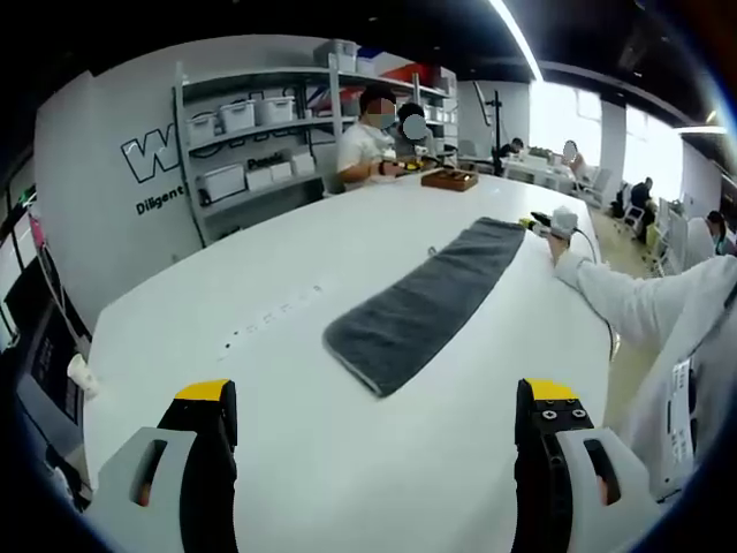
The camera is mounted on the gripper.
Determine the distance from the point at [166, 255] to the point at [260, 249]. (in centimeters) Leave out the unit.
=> 204
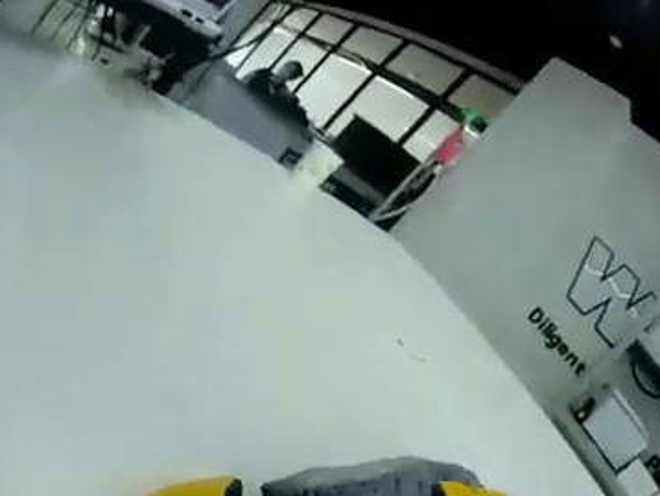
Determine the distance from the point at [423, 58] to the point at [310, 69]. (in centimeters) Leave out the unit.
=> 167
